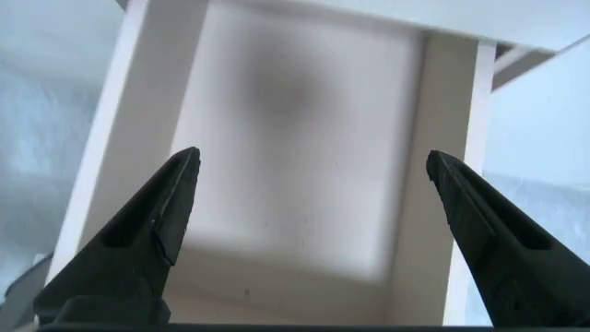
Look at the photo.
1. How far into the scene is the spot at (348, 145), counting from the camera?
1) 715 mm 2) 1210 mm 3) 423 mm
3
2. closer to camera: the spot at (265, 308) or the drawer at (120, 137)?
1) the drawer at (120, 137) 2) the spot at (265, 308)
1
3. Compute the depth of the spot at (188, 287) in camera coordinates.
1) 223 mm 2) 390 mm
2
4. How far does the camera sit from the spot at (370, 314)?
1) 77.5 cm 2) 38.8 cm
2
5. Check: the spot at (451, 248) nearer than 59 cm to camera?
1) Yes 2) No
1
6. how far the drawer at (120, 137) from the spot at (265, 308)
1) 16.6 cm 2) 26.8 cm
2
